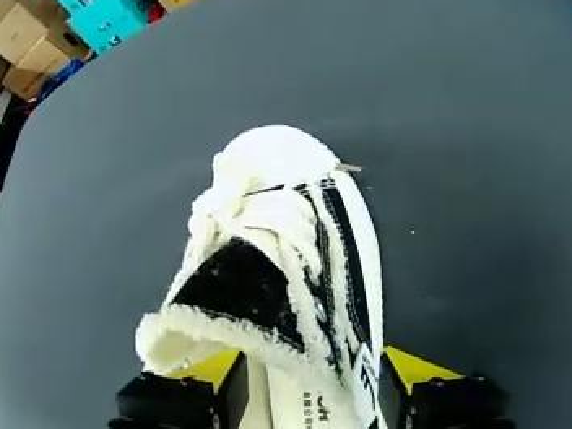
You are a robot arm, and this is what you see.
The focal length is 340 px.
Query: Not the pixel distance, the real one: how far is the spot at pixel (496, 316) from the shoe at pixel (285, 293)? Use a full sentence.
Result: A straight line from the spot at pixel (496, 316) to the shoe at pixel (285, 293) would be 14.2 centimetres long.
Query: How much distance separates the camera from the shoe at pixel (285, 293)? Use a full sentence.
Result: Along the camera's viewing axis, the shoe at pixel (285, 293) is 11.5 centimetres out.
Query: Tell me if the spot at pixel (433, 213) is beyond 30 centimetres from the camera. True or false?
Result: False.
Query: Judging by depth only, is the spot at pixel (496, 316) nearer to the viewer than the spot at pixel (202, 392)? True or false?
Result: False.
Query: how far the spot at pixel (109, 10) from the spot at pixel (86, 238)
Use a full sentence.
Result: The distance from the spot at pixel (109, 10) to the spot at pixel (86, 238) is 140.1 centimetres.
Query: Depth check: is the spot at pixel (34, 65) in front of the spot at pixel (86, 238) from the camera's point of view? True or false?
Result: False.
